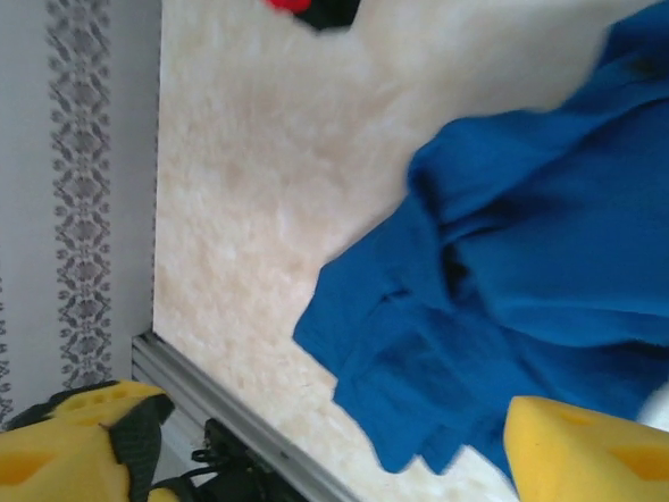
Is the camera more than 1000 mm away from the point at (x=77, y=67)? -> No.
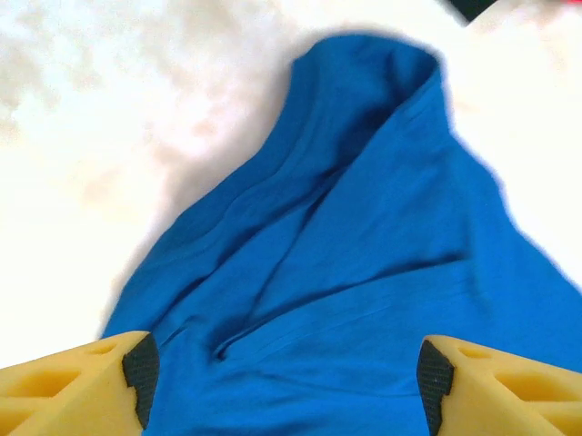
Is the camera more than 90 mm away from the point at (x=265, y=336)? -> Yes.
